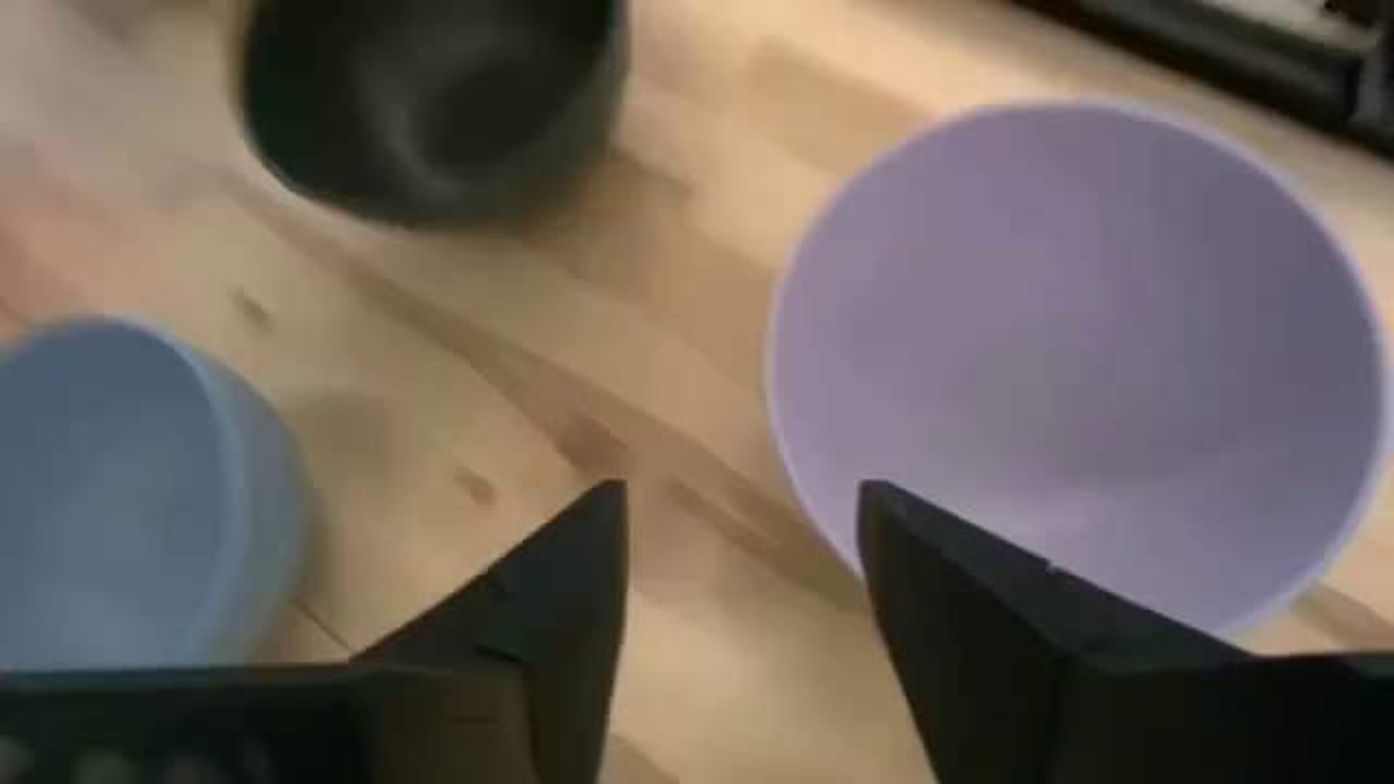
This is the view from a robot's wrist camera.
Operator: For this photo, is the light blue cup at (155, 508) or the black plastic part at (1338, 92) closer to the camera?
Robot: The black plastic part.
